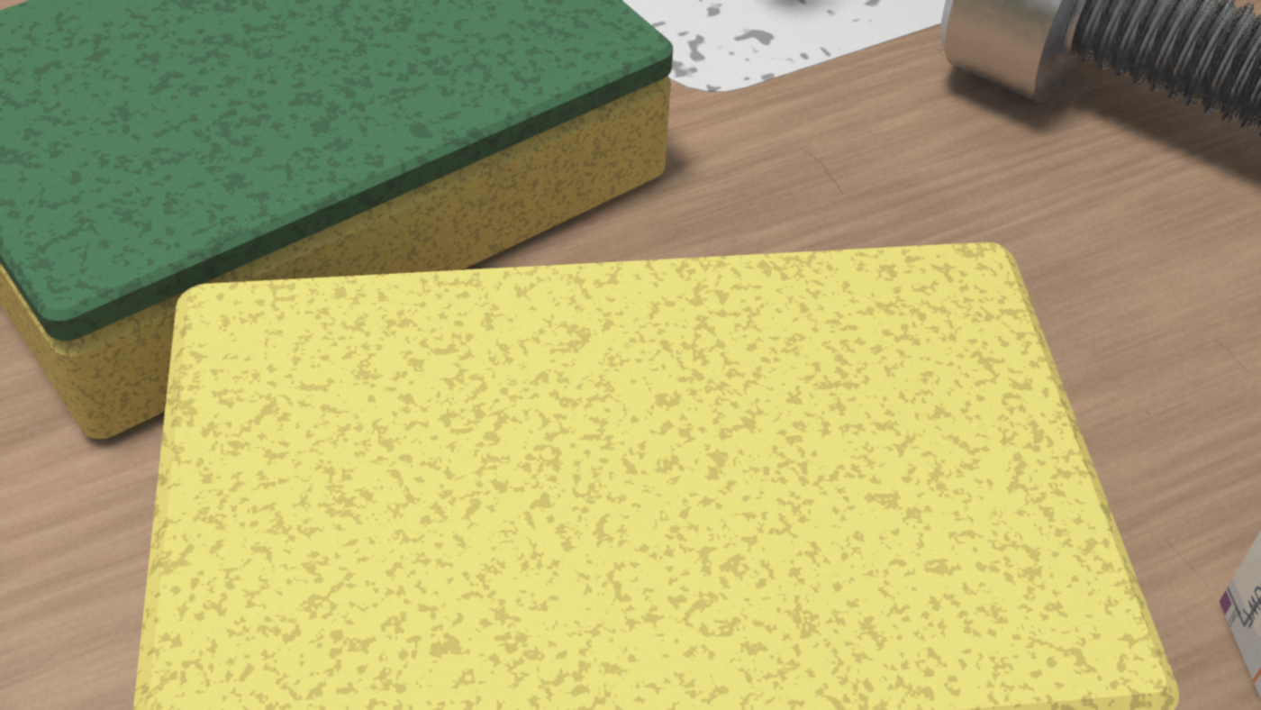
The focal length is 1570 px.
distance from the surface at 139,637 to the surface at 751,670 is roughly 8.5 centimetres
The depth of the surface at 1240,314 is 25.3 centimetres.
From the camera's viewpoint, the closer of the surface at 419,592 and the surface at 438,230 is the surface at 419,592.
